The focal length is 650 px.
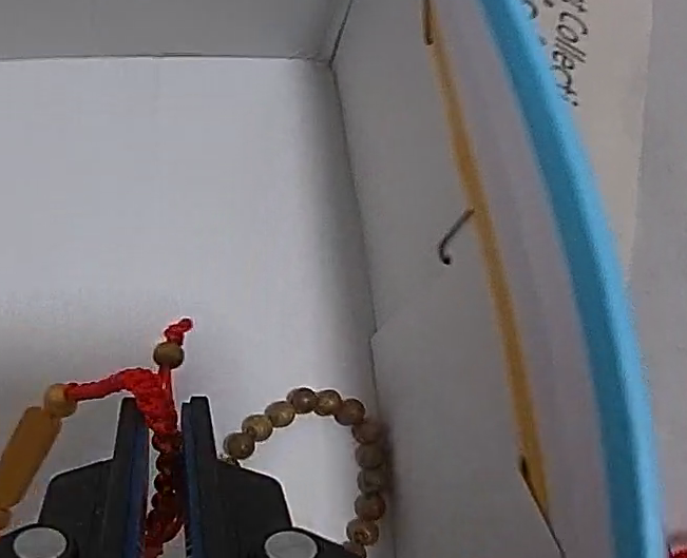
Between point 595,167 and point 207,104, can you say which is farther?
point 595,167

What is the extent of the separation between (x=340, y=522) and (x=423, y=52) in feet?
0.451

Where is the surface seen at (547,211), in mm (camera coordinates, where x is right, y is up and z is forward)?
(38, 12, 117)

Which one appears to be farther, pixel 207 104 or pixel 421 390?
pixel 207 104

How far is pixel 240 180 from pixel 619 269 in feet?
0.487

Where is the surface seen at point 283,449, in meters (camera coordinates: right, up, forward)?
(-0.017, -0.052, 0.194)

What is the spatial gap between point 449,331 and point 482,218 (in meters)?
0.033

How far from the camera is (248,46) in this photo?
0.785 ft

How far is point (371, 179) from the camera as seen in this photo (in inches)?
8.47

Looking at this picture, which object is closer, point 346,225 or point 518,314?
point 518,314

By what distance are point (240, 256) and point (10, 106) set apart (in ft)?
0.340

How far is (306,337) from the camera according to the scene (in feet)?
0.689

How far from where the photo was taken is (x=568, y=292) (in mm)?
111

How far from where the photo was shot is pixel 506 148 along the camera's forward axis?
12.9 centimetres

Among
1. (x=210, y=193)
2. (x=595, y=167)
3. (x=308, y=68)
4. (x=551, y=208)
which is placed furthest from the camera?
(x=595, y=167)

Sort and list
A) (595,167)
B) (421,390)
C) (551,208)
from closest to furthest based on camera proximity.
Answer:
(551,208) < (421,390) < (595,167)

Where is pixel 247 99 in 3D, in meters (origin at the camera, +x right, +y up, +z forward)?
(-0.035, 0.068, 0.238)

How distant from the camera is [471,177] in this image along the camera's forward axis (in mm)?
146

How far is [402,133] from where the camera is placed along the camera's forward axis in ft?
0.613

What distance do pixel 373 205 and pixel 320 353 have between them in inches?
2.03

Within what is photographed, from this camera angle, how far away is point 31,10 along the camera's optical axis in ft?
0.647

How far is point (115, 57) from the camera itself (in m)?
0.230

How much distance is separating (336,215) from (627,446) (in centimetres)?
14.9
